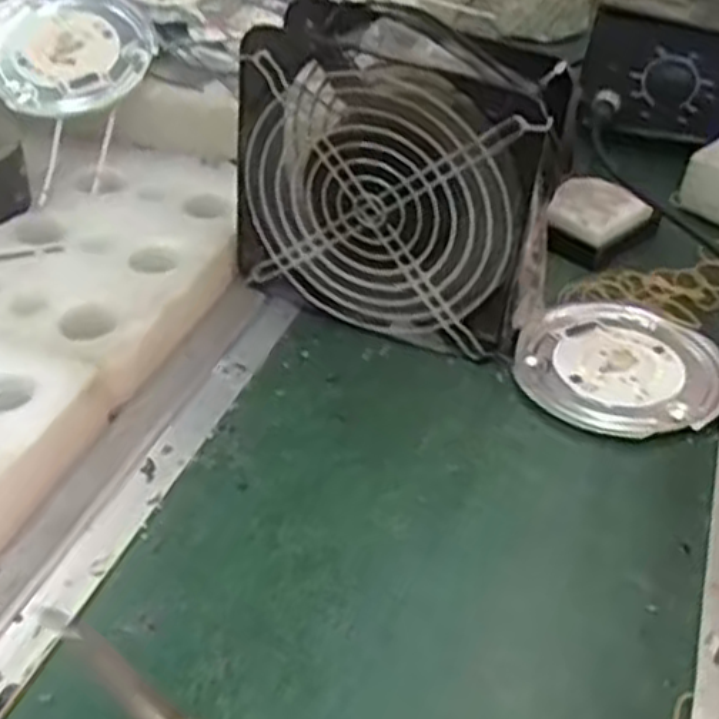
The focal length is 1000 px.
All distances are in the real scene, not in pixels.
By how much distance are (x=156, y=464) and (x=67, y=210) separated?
7.41 inches

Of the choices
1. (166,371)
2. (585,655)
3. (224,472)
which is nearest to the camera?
(585,655)

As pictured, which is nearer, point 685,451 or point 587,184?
point 685,451

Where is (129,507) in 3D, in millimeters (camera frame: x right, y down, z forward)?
(-98, 62, 428)

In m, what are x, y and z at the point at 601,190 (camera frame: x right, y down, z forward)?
(0.150, -0.105, 0.619)

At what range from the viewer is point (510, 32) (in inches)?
34.85

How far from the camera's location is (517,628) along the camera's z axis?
0.389 meters

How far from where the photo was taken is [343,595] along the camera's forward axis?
0.397 metres

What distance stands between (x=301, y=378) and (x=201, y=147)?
0.187 m

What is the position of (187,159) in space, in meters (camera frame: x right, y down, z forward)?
(-0.105, -0.123, 0.609)

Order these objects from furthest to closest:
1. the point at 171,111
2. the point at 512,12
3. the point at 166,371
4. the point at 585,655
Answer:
the point at 512,12 → the point at 171,111 → the point at 166,371 → the point at 585,655

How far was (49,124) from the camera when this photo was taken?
1.928 feet

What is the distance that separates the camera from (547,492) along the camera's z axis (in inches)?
17.60

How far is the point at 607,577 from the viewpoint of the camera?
411 mm

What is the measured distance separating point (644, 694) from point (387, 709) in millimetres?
93

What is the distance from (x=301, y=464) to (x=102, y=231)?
187 millimetres

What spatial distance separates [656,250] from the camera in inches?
23.58

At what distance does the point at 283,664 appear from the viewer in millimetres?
371

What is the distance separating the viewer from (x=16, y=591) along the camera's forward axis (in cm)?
38.7

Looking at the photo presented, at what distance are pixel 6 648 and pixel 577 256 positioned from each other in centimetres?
38.0

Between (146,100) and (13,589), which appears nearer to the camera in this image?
(13,589)

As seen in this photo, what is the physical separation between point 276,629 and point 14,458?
12.5 cm

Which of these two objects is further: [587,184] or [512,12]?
[512,12]
